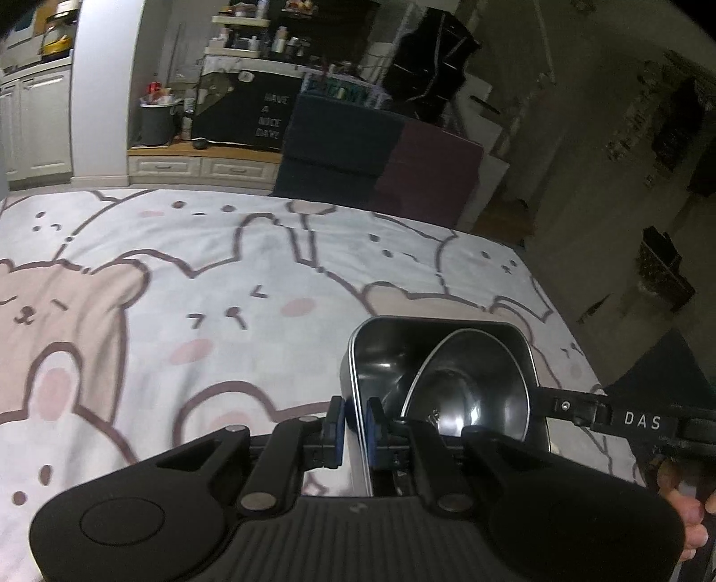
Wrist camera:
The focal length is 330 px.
Prompt: What's the camera's distance to the surface at (371, 208)?
Response: 78.3in.

Prompt: Does the camera see the surface at (551, 340) from a shorter distance than the surface at (210, 384)?
Response: No.

Prompt: Looking at this photo, what's the depth of the surface at (562, 439)?
Response: 16.3in.

Prompt: Who is nearer to the camera, the surface at (569, 297) or the surface at (89, 408)?
Response: The surface at (89, 408).

Prompt: Where along the depth axis is the surface at (509, 92), counting from the camera?
Response: 67.3in.

Prompt: Between the surface at (551, 340) and the surface at (569, 297), how far is it?
Response: 93.0in.

